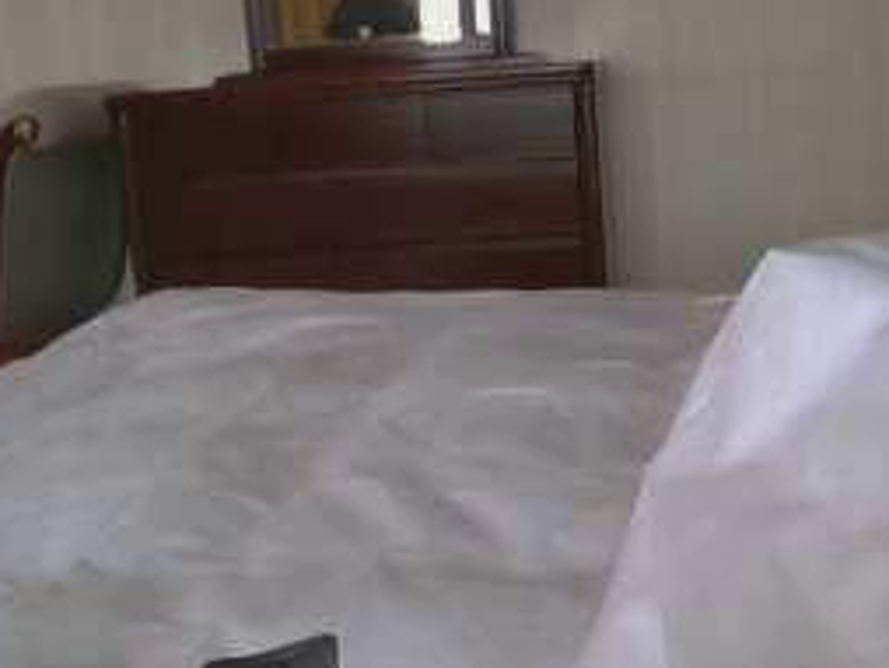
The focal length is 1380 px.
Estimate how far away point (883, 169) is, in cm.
363.3
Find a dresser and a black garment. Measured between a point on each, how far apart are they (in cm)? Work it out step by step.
Dresser: pixel (344, 173), depth: about 325.3 cm
Black garment: pixel (369, 12), depth: about 361.4 cm
Offset in the image plane: about 47.0 cm
Depth offset = 361.4 - 325.3 = 36.1 cm
Straight-line distance = sqrt(offset in the image plane^2 + depth offset^2) = sqrt(47.0^2 + 36.1^2) = 59.3 cm
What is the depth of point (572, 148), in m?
3.213
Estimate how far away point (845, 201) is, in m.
3.659
